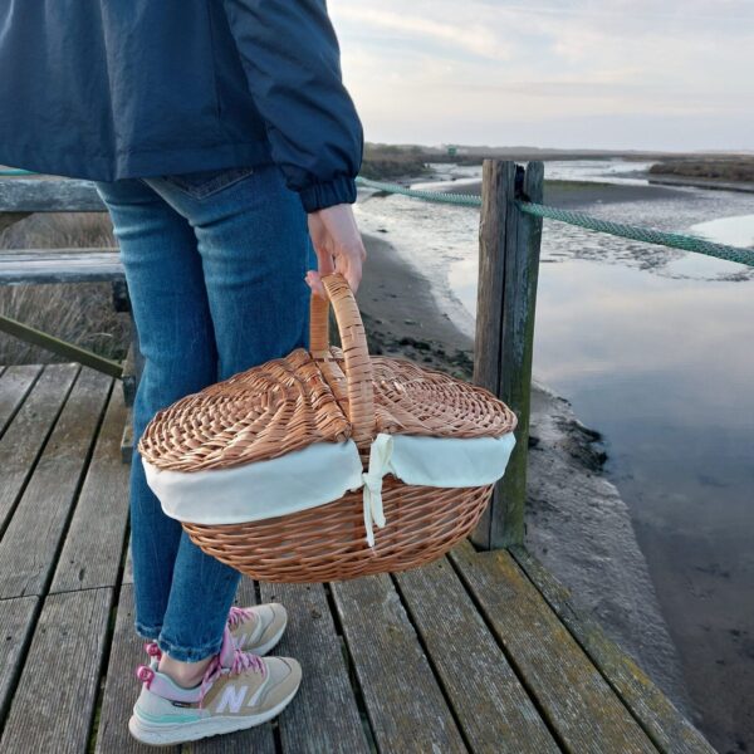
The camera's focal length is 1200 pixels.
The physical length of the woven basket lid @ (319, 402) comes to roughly 0.44 m.
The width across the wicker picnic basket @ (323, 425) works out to 0.45 m.
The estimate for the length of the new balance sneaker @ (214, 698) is 0.27 m.
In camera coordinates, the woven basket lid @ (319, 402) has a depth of 1.49 m.
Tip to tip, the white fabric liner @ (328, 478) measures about 0.42 m.
